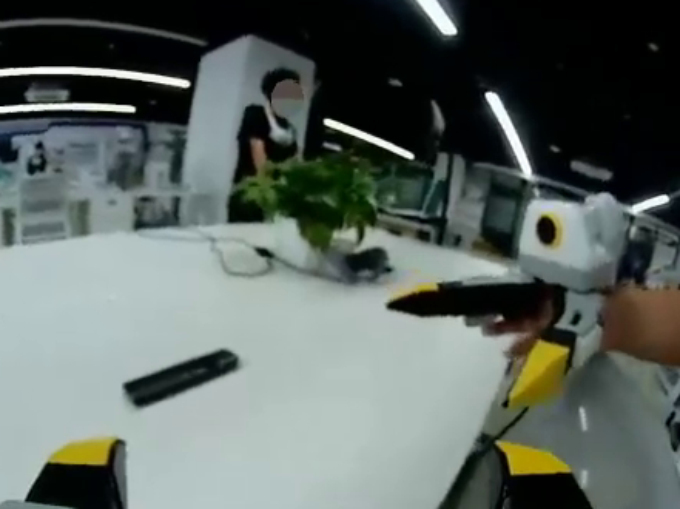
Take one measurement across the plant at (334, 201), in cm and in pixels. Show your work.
Actual span ≈ 28.4 cm
Endpoints: (262, 210), (375, 197)
Span in pixels = √((375 − 262)² + (210 − 197)²) = 114 px
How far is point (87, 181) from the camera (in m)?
2.757
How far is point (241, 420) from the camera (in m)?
0.316
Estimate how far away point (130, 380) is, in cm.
33.6
